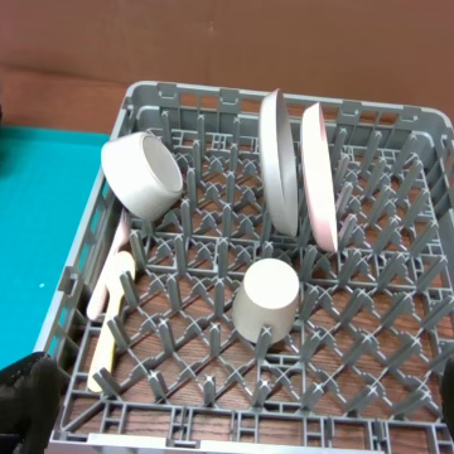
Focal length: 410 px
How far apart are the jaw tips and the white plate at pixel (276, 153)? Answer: about 35.3 centimetres
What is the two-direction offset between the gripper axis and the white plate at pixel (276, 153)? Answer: 2.6 centimetres right / 3.8 centimetres down
